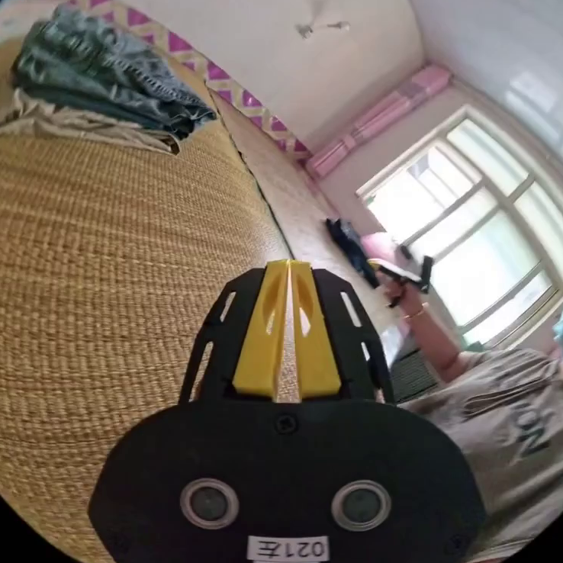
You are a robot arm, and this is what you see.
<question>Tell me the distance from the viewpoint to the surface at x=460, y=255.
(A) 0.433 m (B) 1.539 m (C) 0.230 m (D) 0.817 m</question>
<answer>B</answer>
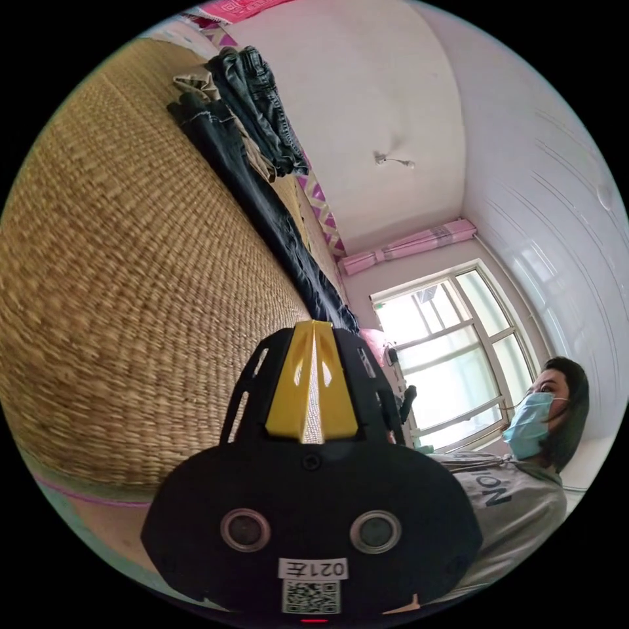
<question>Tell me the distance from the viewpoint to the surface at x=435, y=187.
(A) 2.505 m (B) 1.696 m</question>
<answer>B</answer>
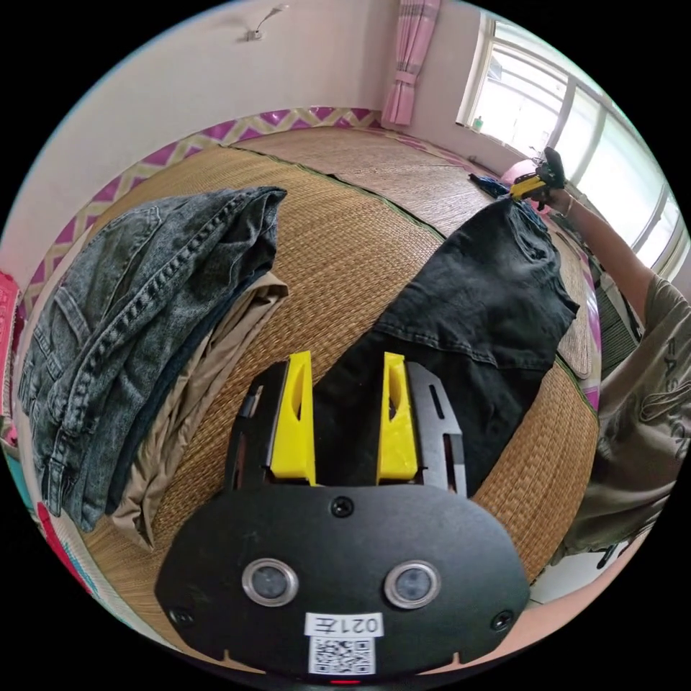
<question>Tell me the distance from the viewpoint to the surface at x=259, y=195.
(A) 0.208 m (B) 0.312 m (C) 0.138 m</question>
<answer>C</answer>
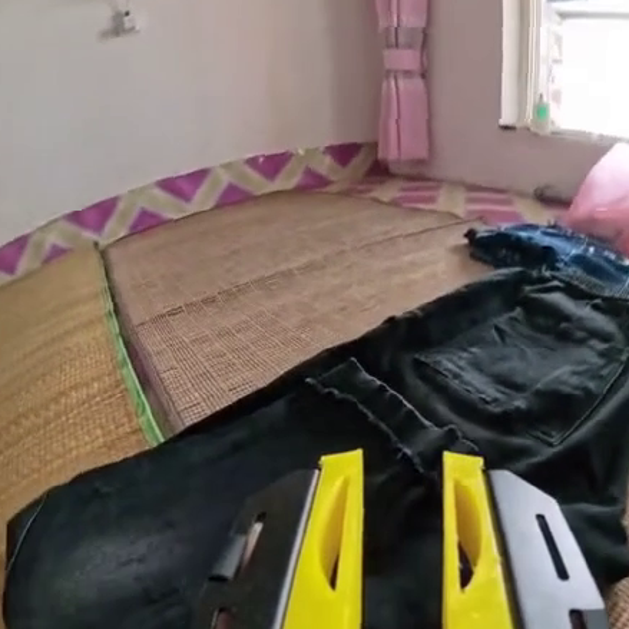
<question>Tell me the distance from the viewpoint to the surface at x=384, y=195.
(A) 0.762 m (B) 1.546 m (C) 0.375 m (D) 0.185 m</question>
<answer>B</answer>
